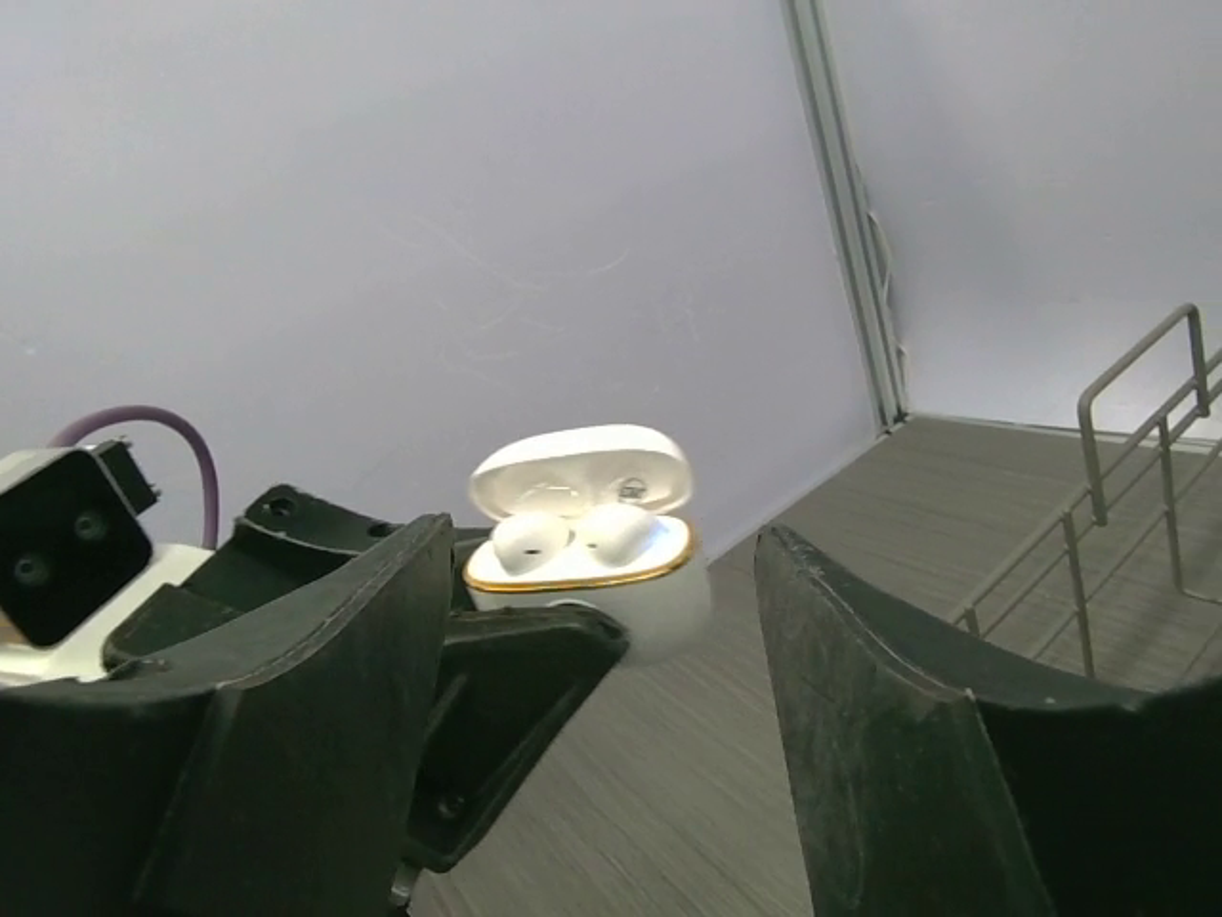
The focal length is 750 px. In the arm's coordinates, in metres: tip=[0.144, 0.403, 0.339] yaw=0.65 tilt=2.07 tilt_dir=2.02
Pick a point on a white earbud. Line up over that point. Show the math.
White earbud: pixel (527, 539)
Going straight down, the gripper lands at: (607, 566)
Offset right in the picture ≈ -0.016 m
Offset up in the picture ≈ 0.011 m
Picture right, in the arm's axes = (cos(yaw), sin(yaw)) = (cos(0.65), sin(0.65)) = (0.796, 0.605)
Picture up, in the arm's axes = (-sin(yaw), cos(yaw)) = (-0.605, 0.796)
Move = offset right · picture right + offset up · picture up = -0.016 · (0.796, 0.605) + 0.011 · (-0.605, 0.796) = (-0.019, -0.001) m
Goal = tip + move = (0.144, 0.403) + (-0.019, -0.001) = (0.125, 0.402) m
Distance to move = √((-0.019)² + (-0.001)²) = 0.019 m
Lined up to begin with (within 0.02 m)? 0.019 < 0.02, so yes
